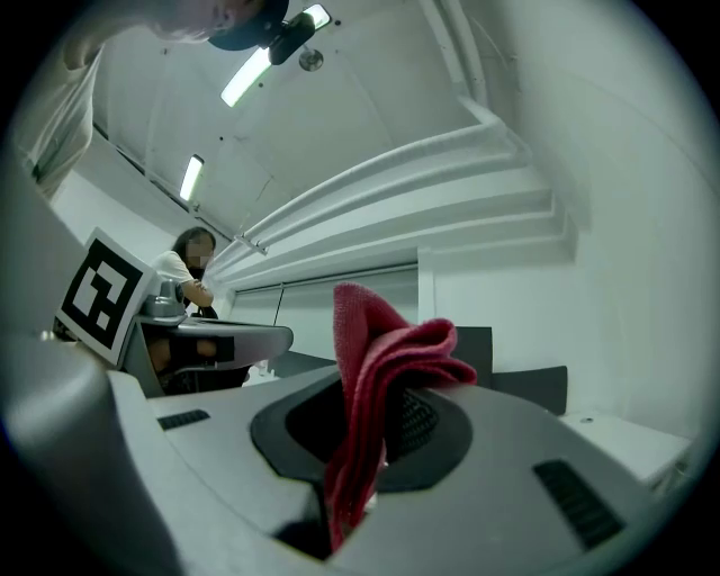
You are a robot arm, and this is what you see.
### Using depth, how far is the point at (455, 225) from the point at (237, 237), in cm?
202.4 cm

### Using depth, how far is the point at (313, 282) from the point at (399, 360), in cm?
181.6 cm

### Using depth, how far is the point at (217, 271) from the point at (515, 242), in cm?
413.7 cm

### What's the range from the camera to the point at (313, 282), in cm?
180.5 cm

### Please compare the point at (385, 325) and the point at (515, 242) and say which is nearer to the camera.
the point at (385, 325)

